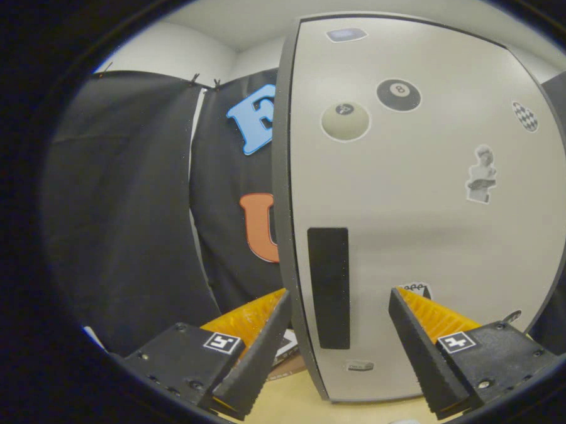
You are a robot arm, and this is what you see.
Question: Estimate the distance from the camera to point (478, 223). I need it in m. No need to be exact.
Answer: around 0.13 m

Question: What distance is there between point (391, 225) and point (483, 142) in m? No need to be exact.
Answer: around 0.14 m

Question: Can you tell if point (366, 181) is closer to the camera than point (221, 306)? True or false?
Answer: true

Question: Compute the norm of the vector from point (478, 223) to point (366, 181). I need it in m. No need to be exact.
Answer: around 0.12 m

Question: What's the length of the vector from point (476, 178) to point (221, 306) in m? No need to be exact.
Answer: around 1.07 m

Question: Depth to point (391, 225), please. I need it in m. No need to be exact.
Answer: around 0.16 m

Question: depth of point (483, 142)
I need it in m. No need to be exact.
Answer: around 0.12 m

